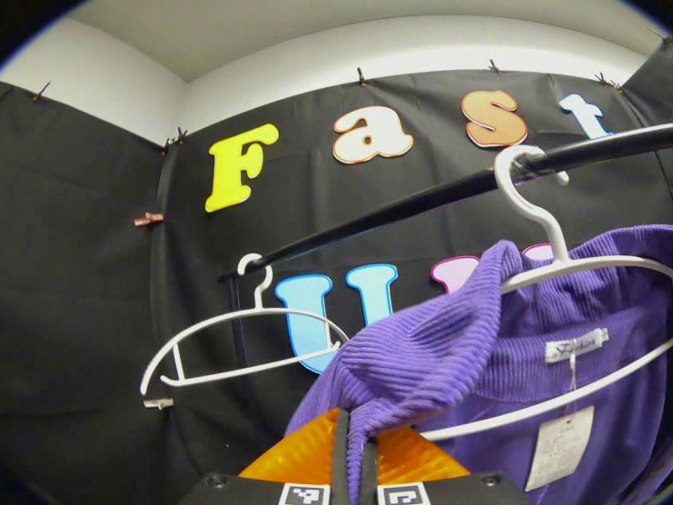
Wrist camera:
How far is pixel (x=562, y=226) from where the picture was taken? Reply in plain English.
I'd say 0.590 m.
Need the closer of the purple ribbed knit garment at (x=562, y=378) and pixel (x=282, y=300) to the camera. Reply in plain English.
Looks like the purple ribbed knit garment at (x=562, y=378).
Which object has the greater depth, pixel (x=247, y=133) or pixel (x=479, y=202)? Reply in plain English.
Pixel (x=247, y=133) is the farther one.
